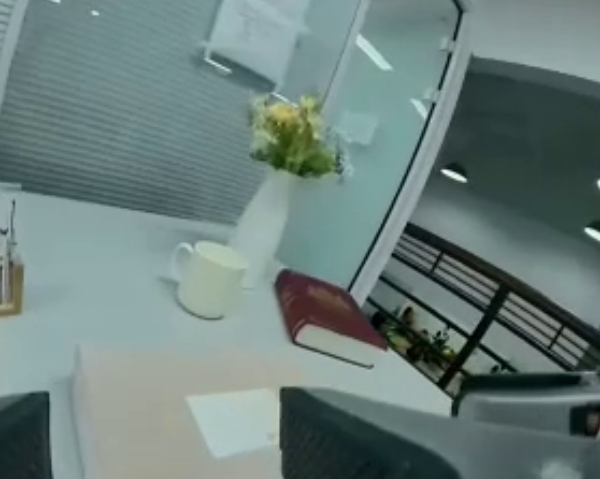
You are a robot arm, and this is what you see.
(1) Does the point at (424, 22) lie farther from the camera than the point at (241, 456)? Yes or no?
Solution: yes
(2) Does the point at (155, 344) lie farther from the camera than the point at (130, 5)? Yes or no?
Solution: no
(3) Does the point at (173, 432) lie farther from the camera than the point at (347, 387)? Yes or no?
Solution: no
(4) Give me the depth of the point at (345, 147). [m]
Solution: about 0.585 m
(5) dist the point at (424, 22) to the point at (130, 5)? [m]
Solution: about 1.541 m
